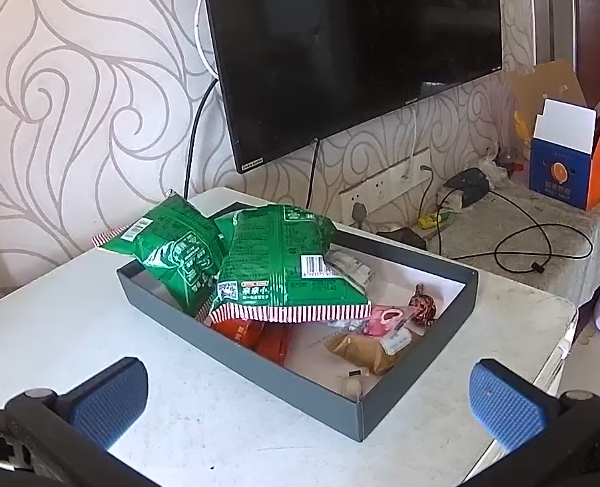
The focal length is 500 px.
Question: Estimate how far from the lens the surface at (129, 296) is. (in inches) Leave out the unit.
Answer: 19.0

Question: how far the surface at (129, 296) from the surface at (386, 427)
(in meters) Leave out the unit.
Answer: 0.293

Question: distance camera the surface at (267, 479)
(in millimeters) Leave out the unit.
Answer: 297

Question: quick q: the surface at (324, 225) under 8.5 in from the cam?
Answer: no

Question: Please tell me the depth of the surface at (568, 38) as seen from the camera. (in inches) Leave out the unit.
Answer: 67.4

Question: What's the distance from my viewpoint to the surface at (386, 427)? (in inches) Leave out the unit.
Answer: 12.7

